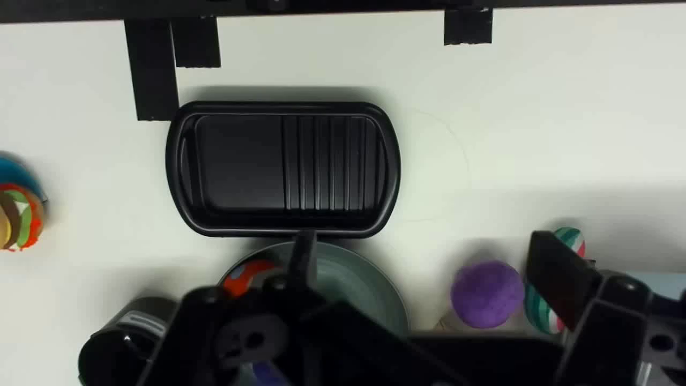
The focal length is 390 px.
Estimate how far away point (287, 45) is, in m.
0.426
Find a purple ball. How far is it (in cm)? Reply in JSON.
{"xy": [486, 293], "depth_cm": 42.8}
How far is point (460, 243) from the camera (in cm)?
48.0
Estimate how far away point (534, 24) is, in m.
0.411
